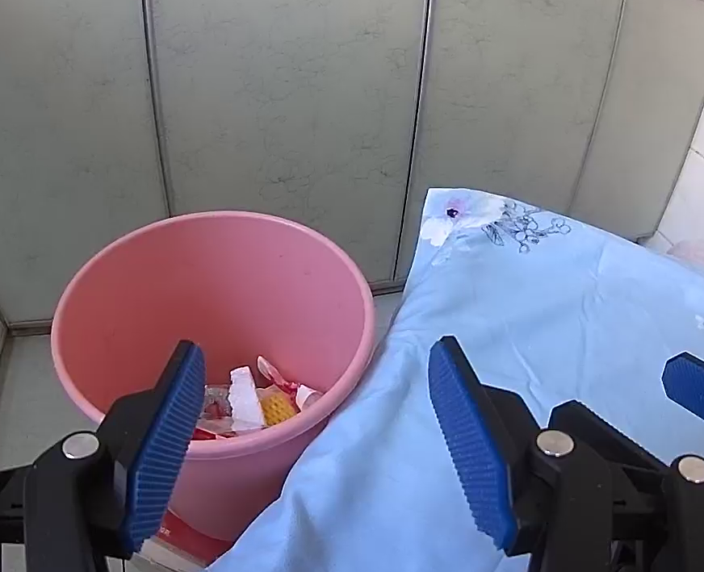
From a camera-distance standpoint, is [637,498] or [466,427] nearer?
[637,498]

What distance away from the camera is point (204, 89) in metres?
0.628

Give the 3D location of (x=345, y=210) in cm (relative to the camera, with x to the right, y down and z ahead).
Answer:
(-1.0, -12.9, 84.1)

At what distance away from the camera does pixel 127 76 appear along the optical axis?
580mm

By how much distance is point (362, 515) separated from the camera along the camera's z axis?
9.47 inches

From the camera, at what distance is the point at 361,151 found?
769 millimetres

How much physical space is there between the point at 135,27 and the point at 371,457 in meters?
0.584

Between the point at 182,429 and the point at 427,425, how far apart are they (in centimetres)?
20.8

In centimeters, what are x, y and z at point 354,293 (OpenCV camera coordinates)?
(0.1, 0.5, 36.2)

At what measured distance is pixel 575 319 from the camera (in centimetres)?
35.6

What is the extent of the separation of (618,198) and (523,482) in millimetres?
1150

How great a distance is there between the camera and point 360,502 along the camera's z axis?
0.806 ft

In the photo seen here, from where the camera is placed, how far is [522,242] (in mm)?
413

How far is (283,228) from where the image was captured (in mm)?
403

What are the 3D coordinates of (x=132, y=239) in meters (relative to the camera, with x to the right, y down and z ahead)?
(-0.176, -0.035, 0.372)

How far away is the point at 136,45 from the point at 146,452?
25.01 inches

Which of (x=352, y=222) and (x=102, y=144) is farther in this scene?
(x=352, y=222)

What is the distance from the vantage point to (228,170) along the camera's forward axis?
0.727 meters

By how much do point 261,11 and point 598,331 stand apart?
1.806 ft

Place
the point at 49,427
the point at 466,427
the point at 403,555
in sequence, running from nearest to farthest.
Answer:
the point at 466,427
the point at 403,555
the point at 49,427

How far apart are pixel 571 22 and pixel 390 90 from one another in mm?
352

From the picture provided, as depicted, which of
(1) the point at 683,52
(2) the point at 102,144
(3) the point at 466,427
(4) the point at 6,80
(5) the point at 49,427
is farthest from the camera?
(1) the point at 683,52
